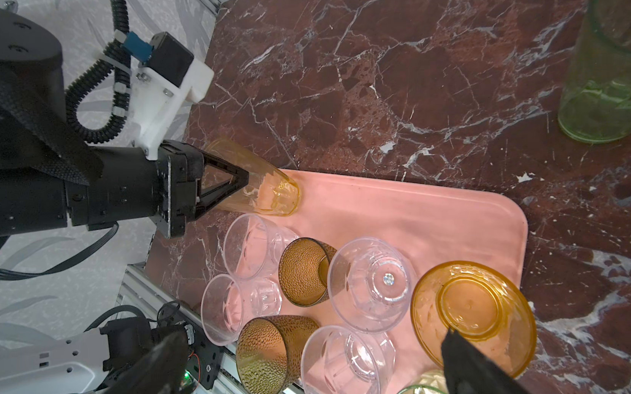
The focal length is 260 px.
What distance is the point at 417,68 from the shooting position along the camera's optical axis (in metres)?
0.369

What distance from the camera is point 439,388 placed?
0.218 m

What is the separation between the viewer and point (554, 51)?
0.291 m

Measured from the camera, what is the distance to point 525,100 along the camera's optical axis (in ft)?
0.966

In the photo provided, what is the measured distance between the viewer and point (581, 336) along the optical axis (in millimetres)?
234

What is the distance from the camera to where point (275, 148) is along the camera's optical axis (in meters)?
0.482

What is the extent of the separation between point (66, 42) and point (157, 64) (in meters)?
0.566

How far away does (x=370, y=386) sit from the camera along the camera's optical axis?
29.3 cm

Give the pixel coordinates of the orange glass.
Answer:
(296,340)

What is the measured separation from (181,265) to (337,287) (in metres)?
0.426

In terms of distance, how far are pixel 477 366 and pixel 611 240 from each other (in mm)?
274

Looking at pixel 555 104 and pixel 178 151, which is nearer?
pixel 178 151

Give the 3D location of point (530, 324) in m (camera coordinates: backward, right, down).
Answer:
(-0.184, 0.152, 0.084)

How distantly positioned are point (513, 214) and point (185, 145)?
333 millimetres

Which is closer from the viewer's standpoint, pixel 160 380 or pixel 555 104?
pixel 160 380

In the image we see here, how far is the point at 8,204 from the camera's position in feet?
0.494

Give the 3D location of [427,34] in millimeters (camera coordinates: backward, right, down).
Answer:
(-373, 160, -218)

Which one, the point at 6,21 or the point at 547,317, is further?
the point at 547,317
